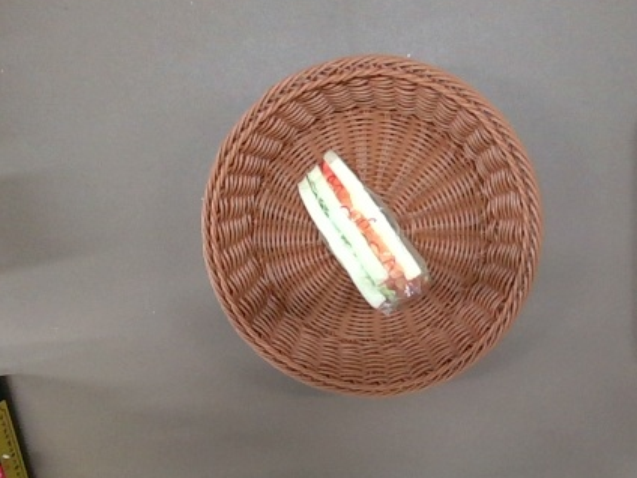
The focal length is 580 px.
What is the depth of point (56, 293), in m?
0.579
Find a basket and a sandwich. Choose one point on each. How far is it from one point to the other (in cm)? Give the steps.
Basket: at (470, 179), depth ≈ 52.5 cm
Sandwich: at (362, 235), depth ≈ 46.1 cm
Offset across the image ≈ 11.4 cm
Depth offset = 52.5 - 46.1 = 6.4 cm
Distance = √(offset across the image² + depth offset²) = √(11.4² + 6.4²) = 13.1 cm
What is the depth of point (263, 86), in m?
0.522
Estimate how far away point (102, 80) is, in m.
0.523
